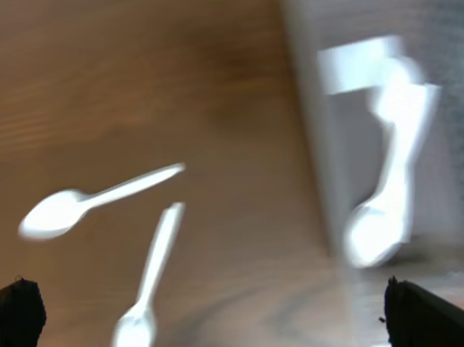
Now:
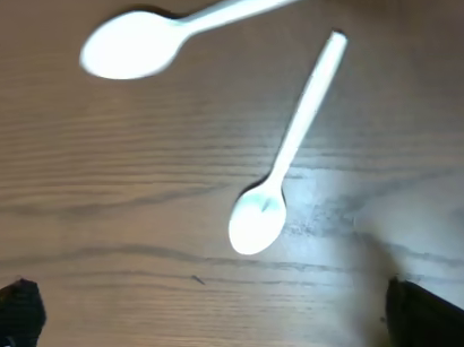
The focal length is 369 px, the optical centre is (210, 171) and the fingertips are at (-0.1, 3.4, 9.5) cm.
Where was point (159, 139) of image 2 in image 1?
[63, 281]
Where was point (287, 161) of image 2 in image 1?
[148, 289]
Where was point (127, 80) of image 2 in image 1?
[45, 240]
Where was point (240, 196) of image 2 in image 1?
[117, 320]
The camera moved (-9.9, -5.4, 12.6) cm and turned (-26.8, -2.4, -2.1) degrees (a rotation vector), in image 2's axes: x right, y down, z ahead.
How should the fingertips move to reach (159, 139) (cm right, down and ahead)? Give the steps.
Same point in image 1: (63, 281)
Lens distortion: small
Without the rotation = (63, 281) rotated by (26.8, 2.4, 2.1) degrees = (83, 99)
Parallax in x = 83 - 159 = -76 px
Pixels from centre = 83 - 210 = -127 px
Depth = (focal length * move right - pixels from centre * move ahead) / parallax = (369 * (-9.9) - (-127) * 12.6) / (-76) = (-3653.1 - (-1600.2)) / (-76) = -2052.9 / (-76) = 27.0 cm
Right of the camera = (x - centre x) * depth / focal length = (159 - 210) * 27.0 / 369 = -3.7 cm
Down from the camera = (y - centre y) * depth / focal length = (139 - 171) * 27.0 / 369 = -2.3 cm
Offset = (right, down, depth) - fingertips = (-3.7, -2.3, 27.0) - (-0.1, 3.4, 9.5) = (-3.6, -5.7, 17.5) cm
Between the fingers? no
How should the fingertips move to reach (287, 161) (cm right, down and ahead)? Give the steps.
Same point in image 1: (148, 289)
Lens distortion: small
Without the rotation = (148, 289) rotated by (26.8, 2.4, 2.1) degrees = (165, 110)
Parallax in x = 165 - 287 = -122 px
Pixels from centre = 165 - 210 = -45 px
Depth = (focal length * move right - pixels from centre * move ahead) / parallax = (369 * (-9.9) - (-45) * 12.6) / (-122) = (-3653.1 - (-567)) / (-122) = -3086.1 / (-122) = 25.3 cm
Right of the camera = (x - centre x) * depth / focal length = (287 - 210) * 25.3 / 369 = 5.3 cm
Down from the camera = (y - centre y) * depth / focal length = (161 - 171) * 25.3 / 369 = -0.7 cm
Offset = (right, down, depth) - fingertips = (5.3, -0.7, 25.3) - (-0.1, 3.4, 9.5) = (5.4, -4.1, 15.8) cm
Between the fingers? no
